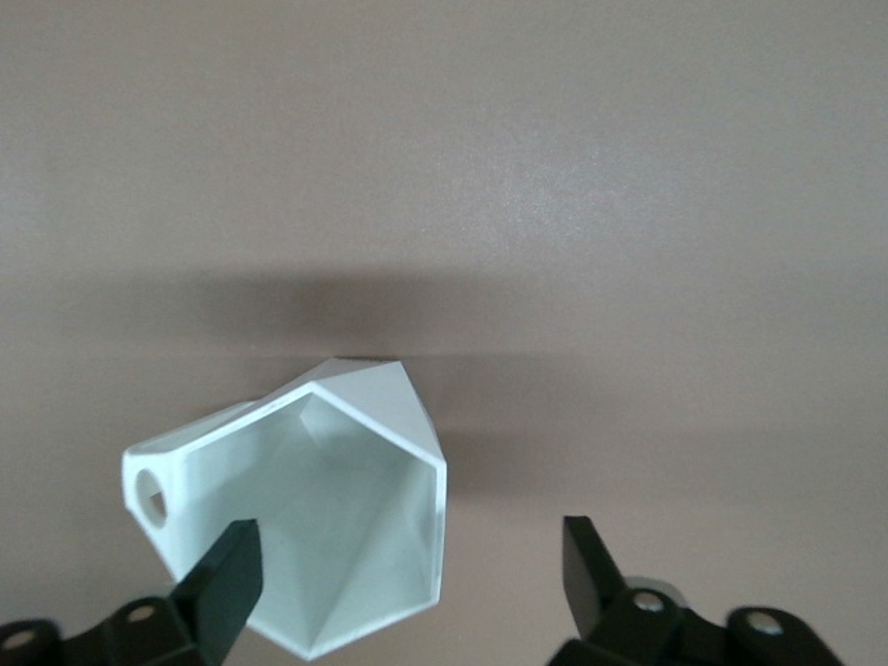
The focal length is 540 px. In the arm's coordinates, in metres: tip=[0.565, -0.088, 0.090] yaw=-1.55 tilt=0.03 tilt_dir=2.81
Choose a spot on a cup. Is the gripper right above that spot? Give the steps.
Cup: pixel (314, 527)
Where the gripper would land: (424, 438)
Error right in the picture ~ -0.041 m
Error up in the picture ~ -0.021 m
Picture right, in the arm's axes = (cos(yaw), sin(yaw)) = (cos(-1.55), sin(-1.55)) = (0.021, -1.000)
Picture up, in the arm's axes = (-sin(yaw), cos(yaw)) = (1.000, 0.021)
Move = error right * picture right + error up * picture up = -0.041 * (0.021, -1.000) + (-0.021) * (1.000, 0.021) = (-0.022, 0.041) m
New position = tip + move = (0.565, -0.088) + (-0.022, 0.041) = (0.543, -0.047) m
Length of the move = sqrt((-0.022)**2 + 0.041**2) = 0.047 m
Lined up (within 0.02 m)? 0.047 >= 0.02, so no
